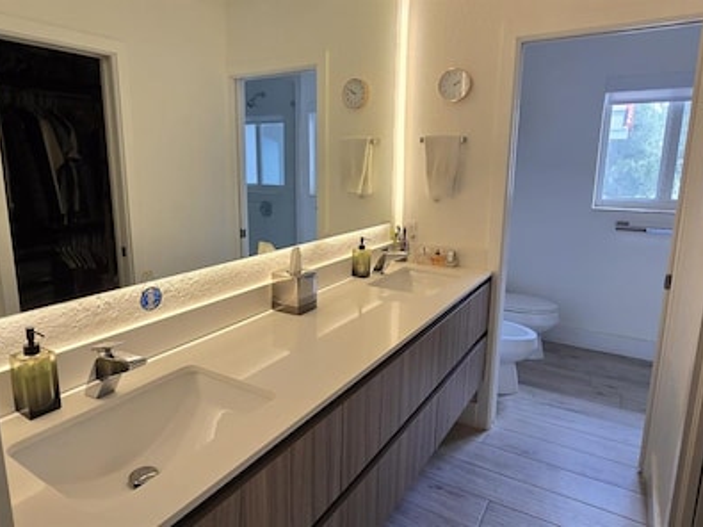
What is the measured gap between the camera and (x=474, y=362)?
2.48 meters

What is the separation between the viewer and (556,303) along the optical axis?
390 cm

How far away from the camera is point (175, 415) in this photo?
1.26 meters

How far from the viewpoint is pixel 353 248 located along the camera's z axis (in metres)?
2.49

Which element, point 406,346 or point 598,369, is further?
point 598,369

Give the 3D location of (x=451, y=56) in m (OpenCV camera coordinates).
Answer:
(0.47, -0.99, 2.43)

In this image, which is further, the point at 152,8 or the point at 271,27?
the point at 271,27

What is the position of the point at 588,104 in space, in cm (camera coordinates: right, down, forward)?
(163, -110, 354)

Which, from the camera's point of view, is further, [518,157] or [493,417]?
[518,157]

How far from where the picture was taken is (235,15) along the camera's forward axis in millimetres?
1601

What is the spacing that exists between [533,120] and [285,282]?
2.70 metres

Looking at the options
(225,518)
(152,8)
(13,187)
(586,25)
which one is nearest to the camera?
(225,518)

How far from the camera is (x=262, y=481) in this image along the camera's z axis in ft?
3.32

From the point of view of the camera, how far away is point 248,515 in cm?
99

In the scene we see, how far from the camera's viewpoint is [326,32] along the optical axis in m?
2.14

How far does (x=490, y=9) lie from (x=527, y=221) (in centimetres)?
195

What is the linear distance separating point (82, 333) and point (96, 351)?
0.06 m

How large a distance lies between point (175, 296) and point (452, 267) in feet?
5.05

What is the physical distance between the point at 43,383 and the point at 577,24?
2.33m

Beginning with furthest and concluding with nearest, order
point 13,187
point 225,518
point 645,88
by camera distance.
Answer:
1. point 645,88
2. point 13,187
3. point 225,518

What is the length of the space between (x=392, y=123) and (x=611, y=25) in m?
1.02

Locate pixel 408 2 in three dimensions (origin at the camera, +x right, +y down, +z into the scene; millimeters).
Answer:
(277, -1286, 2493)

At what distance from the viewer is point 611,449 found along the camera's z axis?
8.43 feet
